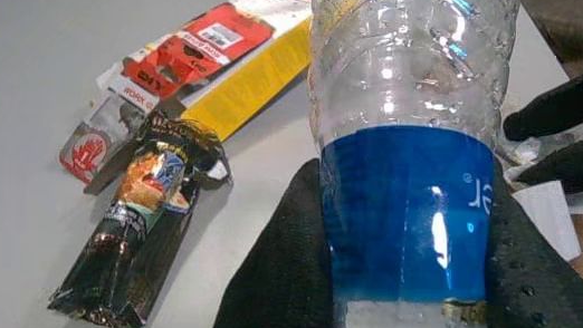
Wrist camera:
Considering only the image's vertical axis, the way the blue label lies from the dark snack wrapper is up.
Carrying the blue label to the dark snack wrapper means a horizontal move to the left in the frame.
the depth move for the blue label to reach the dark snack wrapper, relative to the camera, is farther
